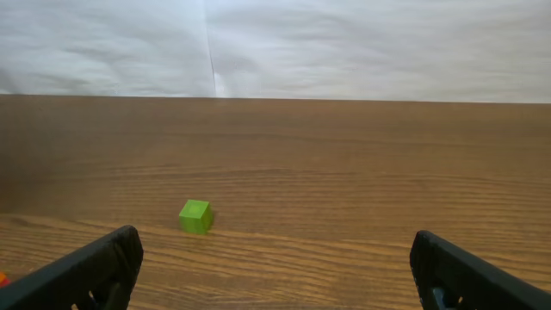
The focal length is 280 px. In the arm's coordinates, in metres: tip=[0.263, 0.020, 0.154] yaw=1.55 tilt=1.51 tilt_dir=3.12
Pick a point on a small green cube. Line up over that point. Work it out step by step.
Small green cube: at (195, 214)
Going straight down, the gripper lands: below the picture
Error right in the picture: about -0.096 m
Error up in the picture: about 0.164 m
Picture right, in the arm's axes = (cos(yaw), sin(yaw)) = (cos(1.55), sin(1.55)) = (0.021, 1.000)
Picture up, in the arm's axes = (-sin(yaw), cos(yaw)) = (-1.000, 0.021)
Move = error right * picture right + error up * picture up = -0.096 * (0.021, 1.000) + 0.164 * (-1.000, 0.021) = (-0.166, -0.093) m
Target = tip + move = (0.263, 0.020) + (-0.166, -0.093) = (0.097, -0.073) m
Distance to move = sqrt((-0.166)^2 + (-0.093)^2) = 0.190 m
Already lined up (within 0.02 m)? 0.190 >= 0.02, so no
